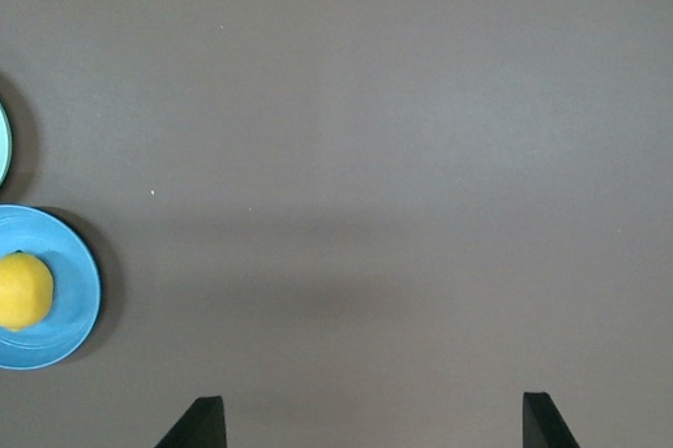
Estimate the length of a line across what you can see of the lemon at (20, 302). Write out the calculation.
Actual span ≈ 8.7 cm
Endpoints: (20, 253), (20, 330)
Apparent span = 330 − 253 = 77 px
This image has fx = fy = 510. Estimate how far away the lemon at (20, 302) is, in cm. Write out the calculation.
Distance = focal length × actual span ÷ apparent span = 510 × 8.7 ÷ 77 = 57.6 cm
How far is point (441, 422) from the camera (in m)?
0.63
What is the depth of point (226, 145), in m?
0.60
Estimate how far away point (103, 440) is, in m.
0.64
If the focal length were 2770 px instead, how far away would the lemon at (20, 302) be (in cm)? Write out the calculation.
Distance = focal length × actual span ÷ apparent span = 2770 × 8.7 ÷ 77 = 313.0 cm
